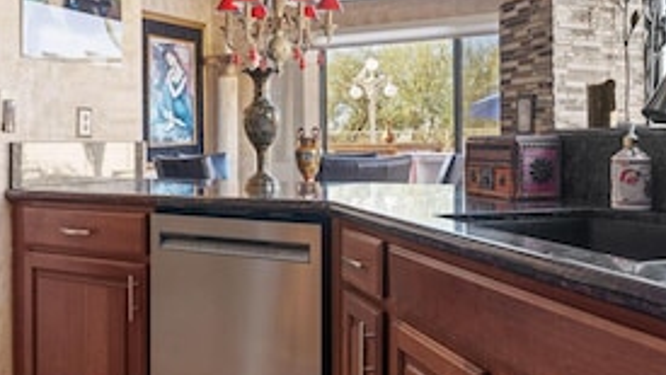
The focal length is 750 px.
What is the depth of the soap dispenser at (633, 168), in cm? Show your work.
Endpoints: (630, 125), (630, 210)
Actual size ≈ 20.6 cm
Size in pixels = 210 − 125 = 85 px
Depth = focal length × actual size ÷ size in pixels = 750 × 20.6 ÷ 85 = 181.8 cm
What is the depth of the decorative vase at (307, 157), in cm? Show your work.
Endpoints: (307, 128), (307, 193)
Actual size ≈ 24.0 cm
Size in pixels = 193 − 128 = 65 px
Depth = focal length × actual size ÷ size in pixels = 750 × 24.0 ÷ 65 = 276.9 cm
